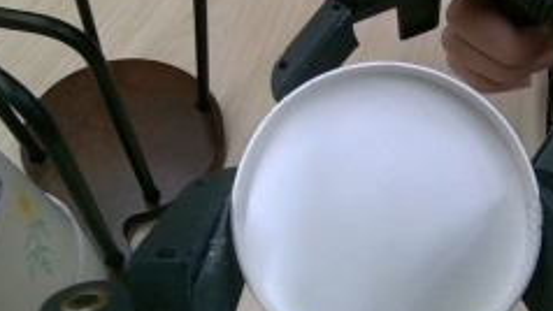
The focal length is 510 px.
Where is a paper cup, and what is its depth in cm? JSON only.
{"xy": [386, 212], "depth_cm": 8.6}
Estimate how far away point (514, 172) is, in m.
0.09
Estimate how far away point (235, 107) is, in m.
0.31
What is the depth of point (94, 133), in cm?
27.5
